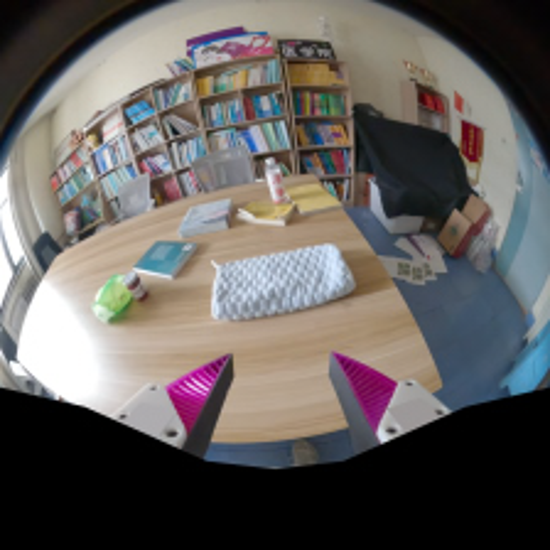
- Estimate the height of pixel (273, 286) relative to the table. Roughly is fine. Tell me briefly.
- It's 0.04 meters up.
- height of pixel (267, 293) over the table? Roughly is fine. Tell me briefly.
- It's 0.04 meters up.
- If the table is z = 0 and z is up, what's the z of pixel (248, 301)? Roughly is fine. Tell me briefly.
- Its height is 0.04 meters.
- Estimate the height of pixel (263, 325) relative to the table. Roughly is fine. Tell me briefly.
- Its height is 0.00 meters.
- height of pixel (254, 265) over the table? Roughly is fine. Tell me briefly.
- It's 0.04 meters up.
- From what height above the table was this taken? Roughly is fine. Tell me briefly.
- The camera is at 0.42 meters.
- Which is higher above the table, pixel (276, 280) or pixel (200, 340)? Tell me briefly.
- It's pixel (276, 280).
